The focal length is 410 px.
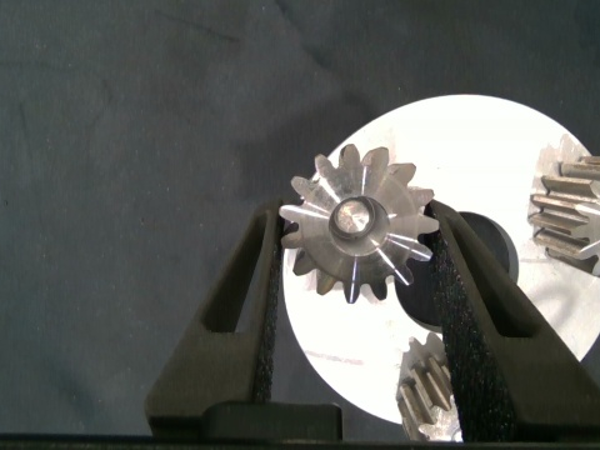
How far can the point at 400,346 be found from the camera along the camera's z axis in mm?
168

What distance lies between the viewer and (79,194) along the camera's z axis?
16.3 cm

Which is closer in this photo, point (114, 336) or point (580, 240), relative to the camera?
point (580, 240)

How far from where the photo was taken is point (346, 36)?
0.503ft

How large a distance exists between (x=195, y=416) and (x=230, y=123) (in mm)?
118

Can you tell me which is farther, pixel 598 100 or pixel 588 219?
pixel 598 100

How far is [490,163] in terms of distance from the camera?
15.5 cm

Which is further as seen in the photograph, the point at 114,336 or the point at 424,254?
the point at 114,336

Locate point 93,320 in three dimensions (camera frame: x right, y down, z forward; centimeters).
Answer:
(-8.5, 4.0, 17.1)

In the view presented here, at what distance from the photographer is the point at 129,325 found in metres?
0.171

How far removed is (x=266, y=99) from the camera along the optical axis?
0.157 meters

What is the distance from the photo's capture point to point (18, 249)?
166 mm

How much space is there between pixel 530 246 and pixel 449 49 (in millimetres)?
85

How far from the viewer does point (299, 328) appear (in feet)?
0.546

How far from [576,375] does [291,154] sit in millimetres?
119

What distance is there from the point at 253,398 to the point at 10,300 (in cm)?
15.0

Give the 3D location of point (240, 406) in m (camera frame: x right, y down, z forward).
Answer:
(-0.009, 0.028, 0.063)

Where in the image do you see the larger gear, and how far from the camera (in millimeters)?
(355, 225), 109 millimeters
